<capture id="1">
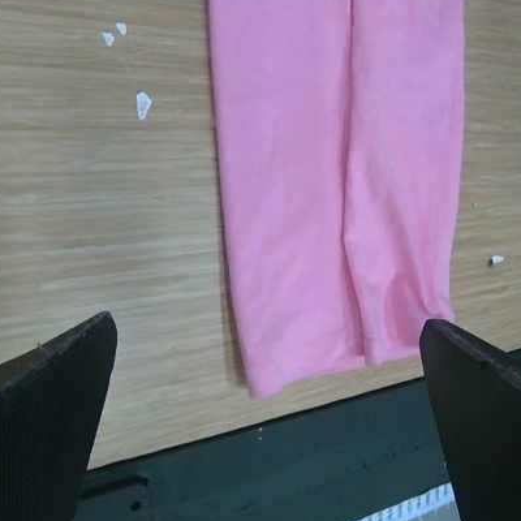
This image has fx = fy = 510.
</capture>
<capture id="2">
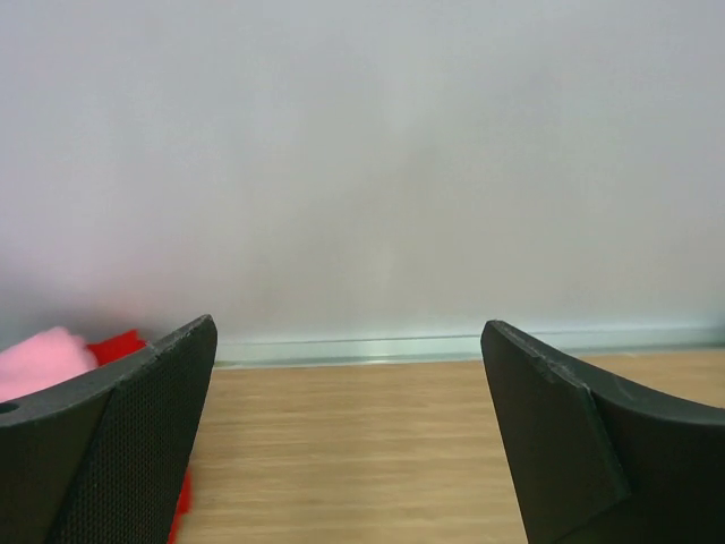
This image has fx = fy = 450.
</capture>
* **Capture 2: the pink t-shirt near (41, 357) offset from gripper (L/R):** 32.1 centimetres to the left
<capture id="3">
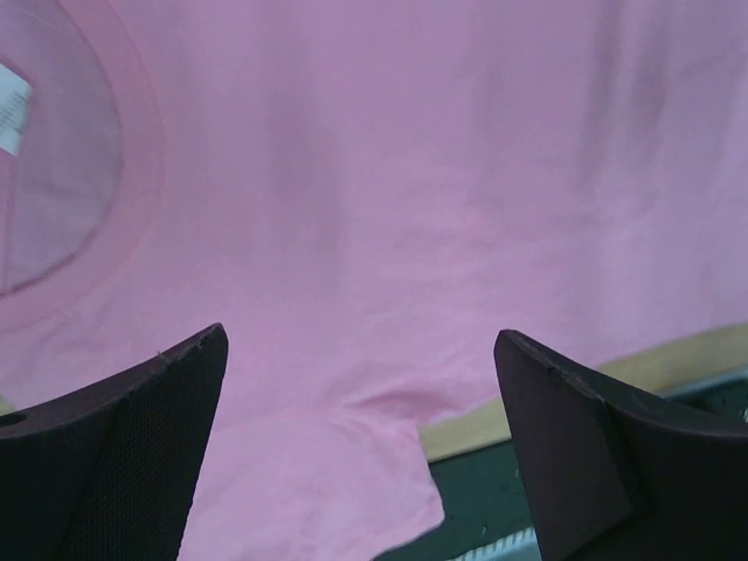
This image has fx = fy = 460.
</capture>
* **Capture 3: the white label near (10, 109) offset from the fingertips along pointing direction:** 11.3 centimetres
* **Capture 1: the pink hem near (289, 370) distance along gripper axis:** 9.7 centimetres
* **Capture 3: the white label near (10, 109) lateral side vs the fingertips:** left
